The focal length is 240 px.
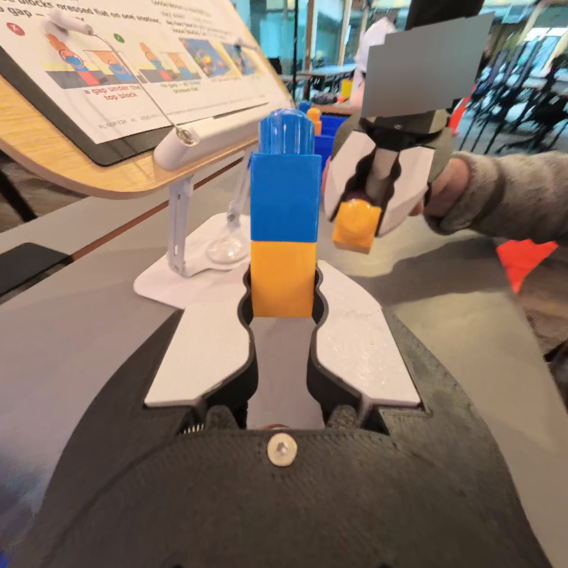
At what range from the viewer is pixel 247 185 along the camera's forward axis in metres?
0.352

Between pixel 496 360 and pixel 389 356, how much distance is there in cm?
25.3

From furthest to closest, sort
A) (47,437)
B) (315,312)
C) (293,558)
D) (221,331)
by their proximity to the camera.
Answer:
(47,437) → (315,312) → (221,331) → (293,558)

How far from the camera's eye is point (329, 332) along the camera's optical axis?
8.2cm

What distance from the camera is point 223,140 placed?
0.645 feet

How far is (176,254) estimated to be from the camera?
0.924ft

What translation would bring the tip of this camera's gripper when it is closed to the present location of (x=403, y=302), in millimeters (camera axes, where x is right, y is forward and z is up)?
(148, 152, -34)

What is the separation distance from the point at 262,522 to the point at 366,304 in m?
0.073

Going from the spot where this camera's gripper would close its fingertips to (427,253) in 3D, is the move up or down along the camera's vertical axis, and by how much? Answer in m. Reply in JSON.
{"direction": "up", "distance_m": 0.038}

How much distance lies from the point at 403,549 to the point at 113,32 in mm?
289

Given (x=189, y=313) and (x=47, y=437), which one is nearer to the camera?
(x=189, y=313)

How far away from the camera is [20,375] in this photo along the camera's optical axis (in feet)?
0.720

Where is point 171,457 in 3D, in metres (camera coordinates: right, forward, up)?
(-0.022, 0.048, -0.035)

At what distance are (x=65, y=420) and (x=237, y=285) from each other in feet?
0.692

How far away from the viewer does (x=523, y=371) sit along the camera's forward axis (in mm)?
233

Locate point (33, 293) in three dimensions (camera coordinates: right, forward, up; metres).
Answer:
(-0.310, 0.295, -0.011)

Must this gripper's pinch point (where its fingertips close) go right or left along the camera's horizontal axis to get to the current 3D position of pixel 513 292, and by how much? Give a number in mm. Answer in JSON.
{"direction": "right", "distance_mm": 301}

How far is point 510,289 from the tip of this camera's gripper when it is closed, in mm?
346

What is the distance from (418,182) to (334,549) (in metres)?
0.216

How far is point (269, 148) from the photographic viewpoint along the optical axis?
10.8 centimetres

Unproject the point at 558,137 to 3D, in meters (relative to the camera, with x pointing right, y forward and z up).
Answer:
(3.760, 3.266, 2.009)

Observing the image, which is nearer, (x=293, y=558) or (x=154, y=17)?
(x=293, y=558)

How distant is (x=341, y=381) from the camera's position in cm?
6.6

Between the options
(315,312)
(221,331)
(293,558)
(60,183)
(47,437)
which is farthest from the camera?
(47,437)

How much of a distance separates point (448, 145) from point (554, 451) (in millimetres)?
257

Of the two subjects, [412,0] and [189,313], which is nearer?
[189,313]

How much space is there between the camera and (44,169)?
119 mm
